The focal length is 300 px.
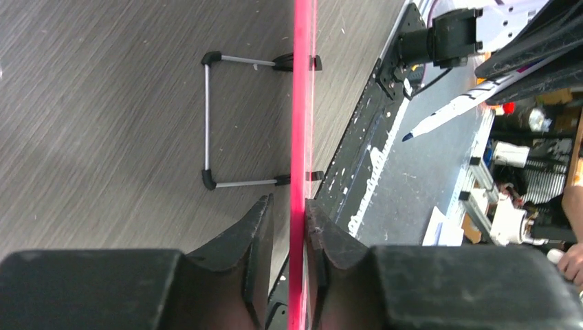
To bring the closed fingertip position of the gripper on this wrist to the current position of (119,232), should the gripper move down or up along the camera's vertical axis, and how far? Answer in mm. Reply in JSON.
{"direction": "down", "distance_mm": 48}

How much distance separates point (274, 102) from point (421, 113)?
405 mm

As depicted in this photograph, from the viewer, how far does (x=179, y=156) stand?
0.33 metres

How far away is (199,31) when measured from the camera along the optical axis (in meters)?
0.33

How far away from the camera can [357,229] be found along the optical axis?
0.54 metres

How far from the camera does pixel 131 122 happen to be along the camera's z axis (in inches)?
11.60

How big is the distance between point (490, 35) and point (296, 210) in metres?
0.48

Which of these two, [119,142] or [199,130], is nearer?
[119,142]

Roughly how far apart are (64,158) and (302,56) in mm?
255

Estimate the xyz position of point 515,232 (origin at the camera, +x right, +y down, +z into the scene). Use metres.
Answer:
(0.721, 0.210, 0.941)

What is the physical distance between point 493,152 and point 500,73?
379.8cm

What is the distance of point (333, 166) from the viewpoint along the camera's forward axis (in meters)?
0.49

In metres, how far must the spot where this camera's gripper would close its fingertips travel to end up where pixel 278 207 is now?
0.28

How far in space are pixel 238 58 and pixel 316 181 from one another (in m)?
0.22

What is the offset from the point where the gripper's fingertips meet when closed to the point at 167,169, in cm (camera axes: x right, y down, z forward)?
(-13.2, -1.5, 17.2)

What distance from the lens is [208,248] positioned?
8.2cm

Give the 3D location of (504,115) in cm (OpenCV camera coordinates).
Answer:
(209.3, -50.2, 287.8)

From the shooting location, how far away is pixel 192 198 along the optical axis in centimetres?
34.1

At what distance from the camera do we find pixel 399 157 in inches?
24.22

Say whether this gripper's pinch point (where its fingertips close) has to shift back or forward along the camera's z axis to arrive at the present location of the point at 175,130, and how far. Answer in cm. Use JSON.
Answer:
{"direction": "forward", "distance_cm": 17.3}

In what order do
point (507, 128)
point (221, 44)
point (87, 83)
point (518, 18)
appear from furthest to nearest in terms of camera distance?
point (507, 128)
point (518, 18)
point (221, 44)
point (87, 83)

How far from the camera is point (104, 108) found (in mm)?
279

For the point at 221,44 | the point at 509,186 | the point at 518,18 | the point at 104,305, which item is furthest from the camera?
the point at 509,186

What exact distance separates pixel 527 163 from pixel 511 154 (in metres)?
0.33

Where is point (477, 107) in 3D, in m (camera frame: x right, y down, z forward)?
(0.548, -0.175, 0.867)

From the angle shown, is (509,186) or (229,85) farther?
(509,186)
